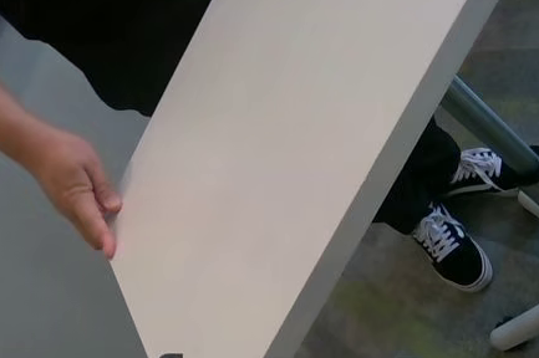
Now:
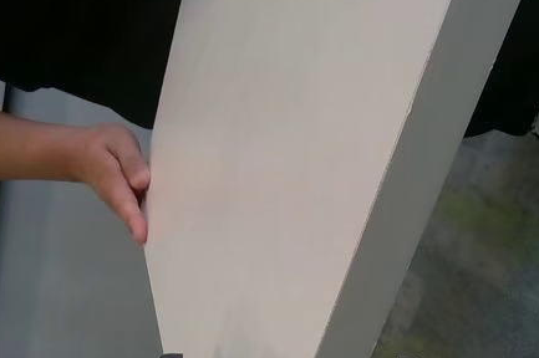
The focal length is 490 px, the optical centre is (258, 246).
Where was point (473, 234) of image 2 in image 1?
[358, 317]
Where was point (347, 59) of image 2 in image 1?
[330, 141]
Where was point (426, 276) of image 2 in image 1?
[313, 350]
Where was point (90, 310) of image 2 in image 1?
out of view
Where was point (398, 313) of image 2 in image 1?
out of view
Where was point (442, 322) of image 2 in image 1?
out of view
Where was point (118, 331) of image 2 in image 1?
out of view
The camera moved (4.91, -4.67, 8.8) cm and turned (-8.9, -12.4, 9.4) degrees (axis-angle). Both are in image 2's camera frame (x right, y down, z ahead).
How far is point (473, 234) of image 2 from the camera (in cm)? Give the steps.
Same point in image 1: (358, 317)
Lens distortion: small
With the camera's turn undone = (358, 317) rotated by (8.9, 12.4, -9.4) degrees = (479, 215)
Shift in y = 215 - 234 = -19 px
Pixels from centre = 215 - 246 = -31 px
Depth = (focal length * move down - pixels from centre * move ahead) / shift = (490 * (-4.67) - (-31) * 8.8) / (-19) = (-2288.3 - (-272.8)) / (-19) = -2015.5 / (-19) = 106.1 cm
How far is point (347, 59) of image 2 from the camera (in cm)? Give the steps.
Same point in image 1: (330, 141)
Lens distortion: small
With the camera's turn undone = (330, 141) rotated by (8.9, 12.4, -9.4) degrees = (423, 29)
Shift in x = 423 - 347 = 76 px
Pixels from centre = 423 - 258 = 165 px
Depth = (focal length * move right - pixels from centre * move ahead) / shift = (490 * 4.91 - 165 * 8.8) / 76 = (2405.9 - 1452) / 76 = 953.9 / 76 = 12.6 cm
